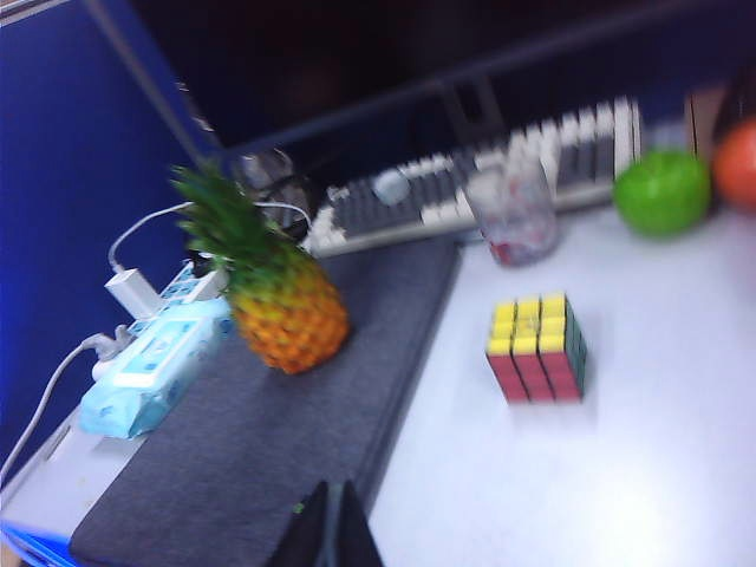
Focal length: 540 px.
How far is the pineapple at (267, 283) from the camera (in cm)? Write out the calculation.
Real span ≈ 21.7 cm
Edges: (185, 168), (323, 361)
Apparent span = √((323 - 185)² + (361 - 168)²) = 237 px
Distance = focal length · real span / apparent span = 540 · 21.7 / 237 = 49.4 cm
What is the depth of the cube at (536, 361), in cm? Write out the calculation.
Real span ≈ 7.9 cm
Edges: (535, 297), (537, 401)
Apparent span = √((537 - 535)² + (401 - 297)²) = 104 px
Distance = focal length · real span / apparent span = 540 · 7.9 / 104 = 41.0 cm
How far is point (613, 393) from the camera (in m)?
0.39
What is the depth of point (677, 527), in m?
0.30
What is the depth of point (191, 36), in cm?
63.3
